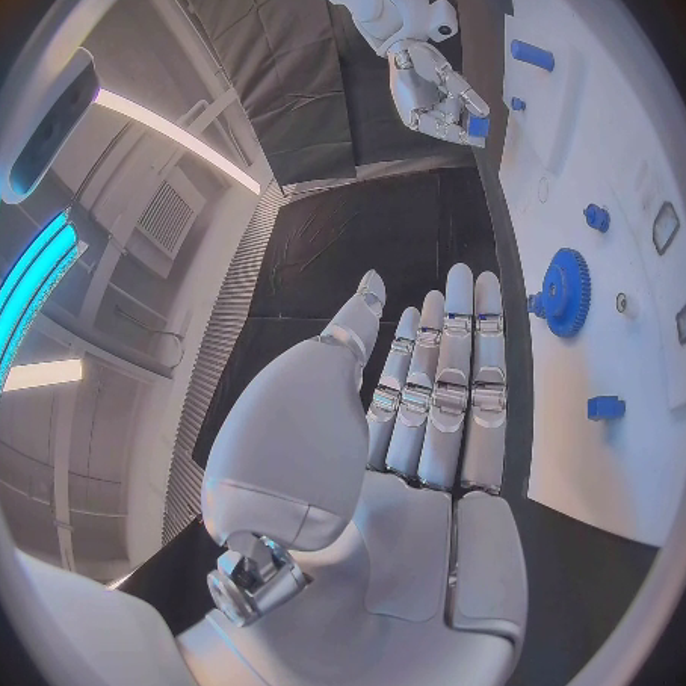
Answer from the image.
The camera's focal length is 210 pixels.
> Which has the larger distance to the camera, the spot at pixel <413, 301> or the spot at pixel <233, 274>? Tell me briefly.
The spot at pixel <233, 274>.
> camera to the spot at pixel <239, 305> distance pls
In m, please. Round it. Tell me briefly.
I'd estimate 1.27 meters.
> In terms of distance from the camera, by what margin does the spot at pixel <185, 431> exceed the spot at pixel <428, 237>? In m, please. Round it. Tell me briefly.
The spot at pixel <185, 431> is farther by 0.33 meters.
